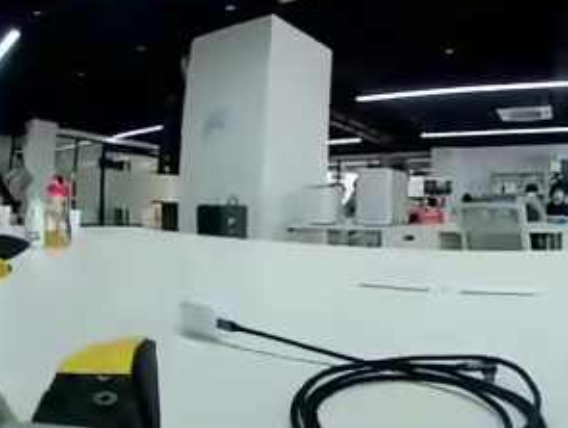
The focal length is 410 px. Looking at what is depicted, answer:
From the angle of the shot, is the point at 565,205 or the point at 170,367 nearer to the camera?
the point at 170,367

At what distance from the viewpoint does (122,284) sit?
656 millimetres

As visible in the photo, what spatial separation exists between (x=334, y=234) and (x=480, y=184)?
3.133 m

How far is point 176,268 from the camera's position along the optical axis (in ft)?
2.801

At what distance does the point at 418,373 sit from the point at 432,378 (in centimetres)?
1.2

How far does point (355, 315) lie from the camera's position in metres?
0.491

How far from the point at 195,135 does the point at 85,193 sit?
373.4 cm

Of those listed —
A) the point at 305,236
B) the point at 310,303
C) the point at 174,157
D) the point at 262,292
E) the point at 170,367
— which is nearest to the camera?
the point at 170,367

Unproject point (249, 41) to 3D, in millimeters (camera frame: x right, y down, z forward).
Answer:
(-373, -1541, 3472)

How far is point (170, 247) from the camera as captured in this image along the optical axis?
1.257 metres

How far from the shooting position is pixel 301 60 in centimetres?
371.0

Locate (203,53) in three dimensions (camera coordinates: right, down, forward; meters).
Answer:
(-0.869, -1.553, 3.786)

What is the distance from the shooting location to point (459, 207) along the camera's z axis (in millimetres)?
2262

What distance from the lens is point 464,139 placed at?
5270mm

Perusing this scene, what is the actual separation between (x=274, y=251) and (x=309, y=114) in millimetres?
2827

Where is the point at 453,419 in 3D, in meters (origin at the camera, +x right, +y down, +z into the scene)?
(0.098, 0.134, 0.218)

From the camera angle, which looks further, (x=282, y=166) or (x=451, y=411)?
(x=282, y=166)

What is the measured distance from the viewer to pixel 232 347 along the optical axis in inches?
14.98

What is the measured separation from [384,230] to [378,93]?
319.1cm

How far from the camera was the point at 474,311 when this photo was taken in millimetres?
466

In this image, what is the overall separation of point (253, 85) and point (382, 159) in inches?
103.28

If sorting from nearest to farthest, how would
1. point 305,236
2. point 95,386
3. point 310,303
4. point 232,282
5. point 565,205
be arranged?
1. point 95,386
2. point 310,303
3. point 232,282
4. point 305,236
5. point 565,205

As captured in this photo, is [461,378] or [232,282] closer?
[461,378]
